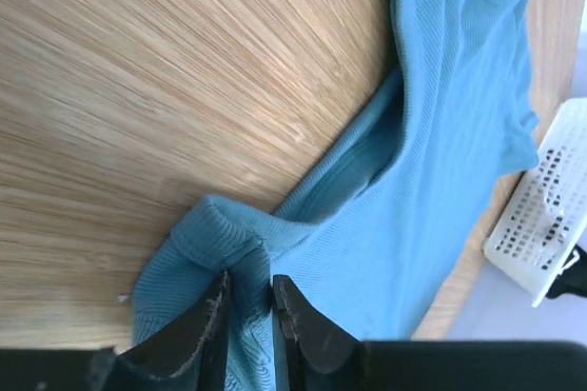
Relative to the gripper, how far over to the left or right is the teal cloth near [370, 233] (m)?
Relative to the jaws, the side-to-side position of the teal cloth near [370, 233] is 0.075 m right.
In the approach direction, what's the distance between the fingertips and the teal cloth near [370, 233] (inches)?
Counting only the direction the gripper points, the teal cloth near [370, 233] is ahead of the jaw tips by 3.4 in.
